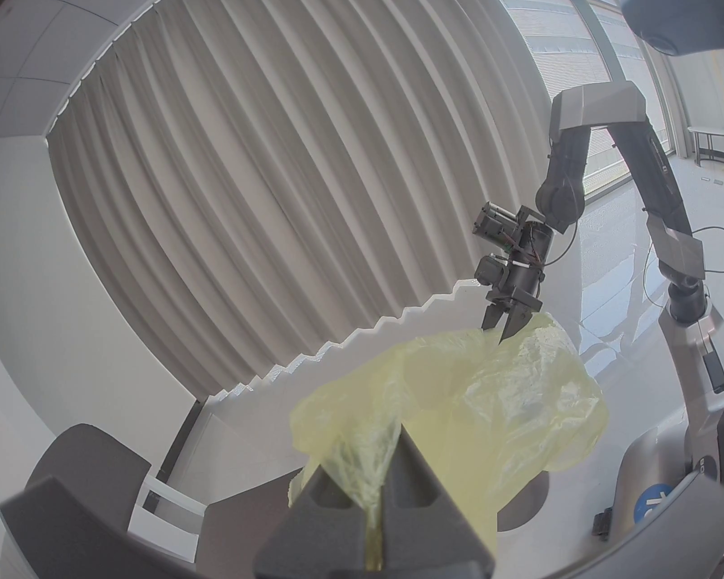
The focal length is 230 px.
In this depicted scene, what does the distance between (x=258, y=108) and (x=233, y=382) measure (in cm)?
187.6

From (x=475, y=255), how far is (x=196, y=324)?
1867 mm

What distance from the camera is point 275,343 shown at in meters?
1.523

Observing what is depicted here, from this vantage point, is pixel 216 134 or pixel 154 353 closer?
pixel 216 134

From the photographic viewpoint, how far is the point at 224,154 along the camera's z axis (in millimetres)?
1037

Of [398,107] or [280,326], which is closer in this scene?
[398,107]

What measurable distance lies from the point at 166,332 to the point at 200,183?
1.115 metres

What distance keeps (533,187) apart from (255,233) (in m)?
1.649

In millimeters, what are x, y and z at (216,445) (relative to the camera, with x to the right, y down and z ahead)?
(-958, 1014, 1190)

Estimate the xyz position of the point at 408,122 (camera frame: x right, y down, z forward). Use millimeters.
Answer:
(234, -858, 1031)

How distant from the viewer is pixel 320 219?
4.111ft

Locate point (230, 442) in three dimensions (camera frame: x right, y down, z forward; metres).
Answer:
(-0.829, 0.954, 1.173)

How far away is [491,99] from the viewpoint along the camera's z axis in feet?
3.080

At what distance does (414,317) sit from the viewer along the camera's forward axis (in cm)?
142.4

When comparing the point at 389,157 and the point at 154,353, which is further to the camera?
the point at 154,353

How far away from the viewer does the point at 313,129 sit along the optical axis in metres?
1.057

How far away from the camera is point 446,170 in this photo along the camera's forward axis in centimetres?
113.2

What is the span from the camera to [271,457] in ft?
3.173

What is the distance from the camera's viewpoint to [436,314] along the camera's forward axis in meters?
1.345

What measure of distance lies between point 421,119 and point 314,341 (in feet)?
4.835

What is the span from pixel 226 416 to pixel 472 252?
2.028 metres
